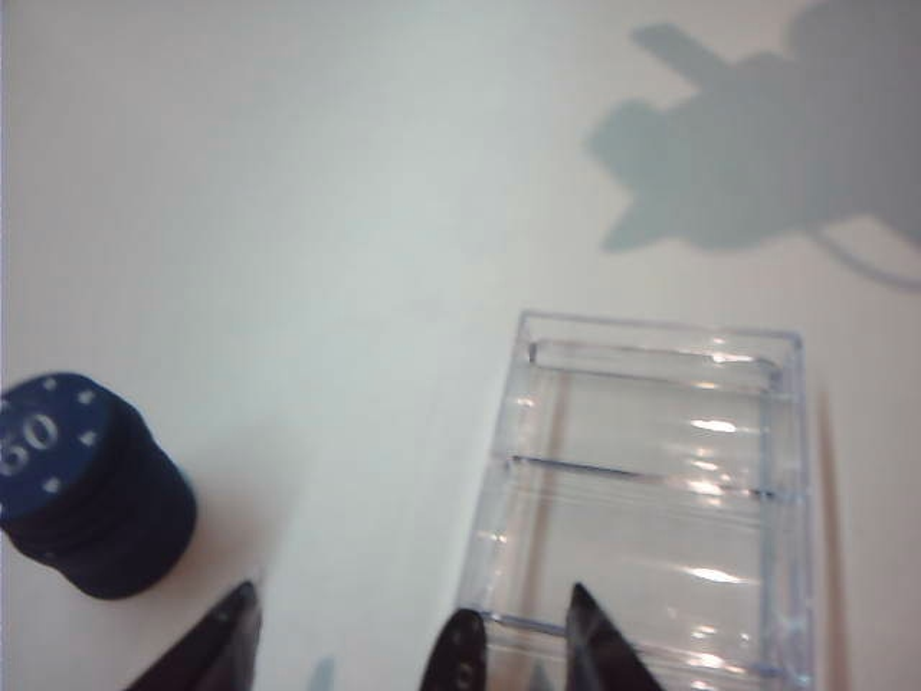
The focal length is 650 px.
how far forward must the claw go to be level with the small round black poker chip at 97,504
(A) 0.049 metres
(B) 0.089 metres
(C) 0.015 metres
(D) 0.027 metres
A
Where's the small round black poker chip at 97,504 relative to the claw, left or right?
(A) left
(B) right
A
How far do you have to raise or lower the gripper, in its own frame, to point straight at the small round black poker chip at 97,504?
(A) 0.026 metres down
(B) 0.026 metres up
A
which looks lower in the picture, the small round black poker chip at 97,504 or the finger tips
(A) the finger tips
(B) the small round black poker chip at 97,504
A
